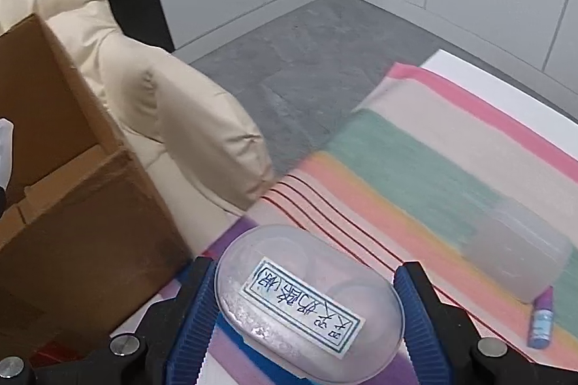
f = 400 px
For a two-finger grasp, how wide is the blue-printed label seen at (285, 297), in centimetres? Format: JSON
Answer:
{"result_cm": 1.3}
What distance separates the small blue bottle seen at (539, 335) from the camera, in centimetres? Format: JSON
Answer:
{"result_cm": 27.4}
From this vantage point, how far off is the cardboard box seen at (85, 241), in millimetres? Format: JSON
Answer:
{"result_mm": 239}
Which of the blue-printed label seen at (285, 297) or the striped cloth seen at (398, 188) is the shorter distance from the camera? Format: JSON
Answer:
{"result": "blue-printed label"}
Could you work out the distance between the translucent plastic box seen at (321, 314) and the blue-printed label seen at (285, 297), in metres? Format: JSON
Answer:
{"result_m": 0.012}
